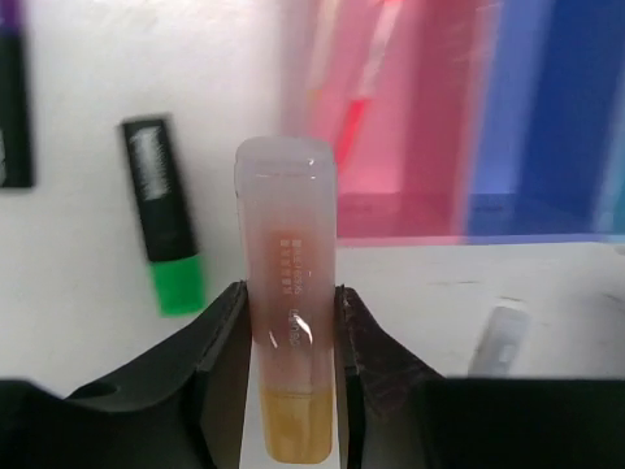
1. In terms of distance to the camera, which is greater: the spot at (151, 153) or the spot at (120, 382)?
The spot at (151, 153)
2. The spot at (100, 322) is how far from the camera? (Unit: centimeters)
28.1 centimetres
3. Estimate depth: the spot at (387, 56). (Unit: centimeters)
26.5 centimetres
